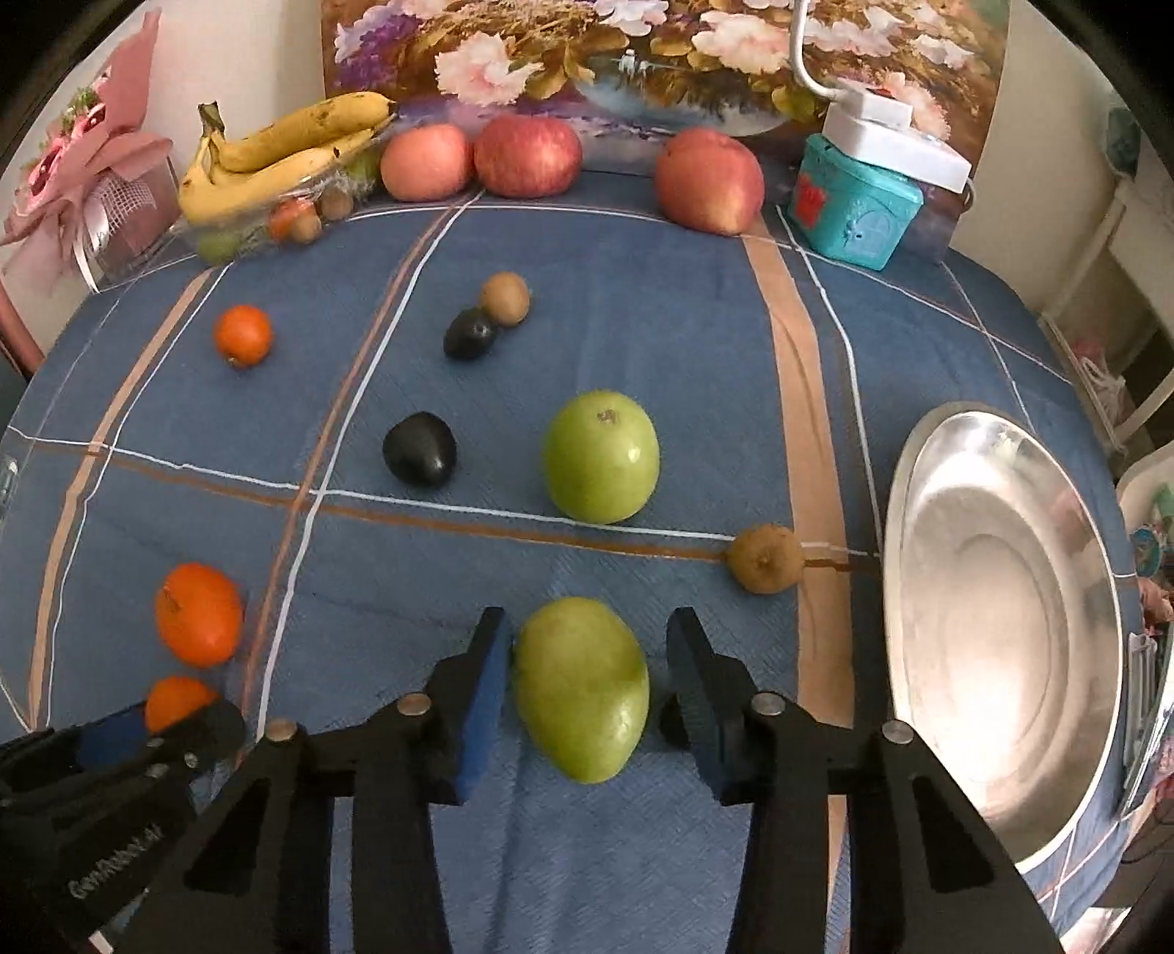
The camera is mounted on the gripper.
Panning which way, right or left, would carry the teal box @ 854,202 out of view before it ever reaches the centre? left
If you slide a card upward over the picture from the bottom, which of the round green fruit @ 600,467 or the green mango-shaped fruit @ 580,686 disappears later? the round green fruit
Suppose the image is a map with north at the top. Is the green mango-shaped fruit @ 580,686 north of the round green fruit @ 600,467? no
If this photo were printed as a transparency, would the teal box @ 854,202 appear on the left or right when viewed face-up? right
